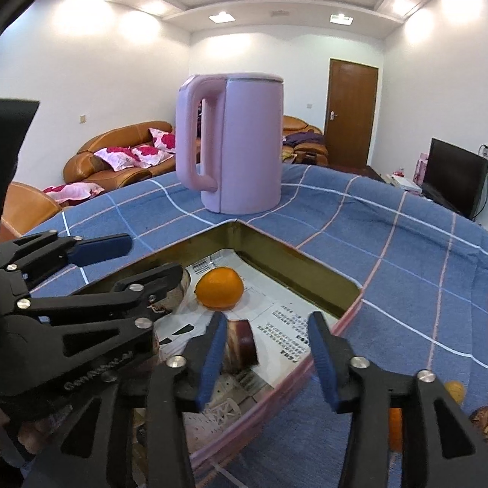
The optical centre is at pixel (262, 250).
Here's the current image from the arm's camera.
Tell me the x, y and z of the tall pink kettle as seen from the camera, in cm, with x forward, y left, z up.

(32.0, 3.8, 11.3)

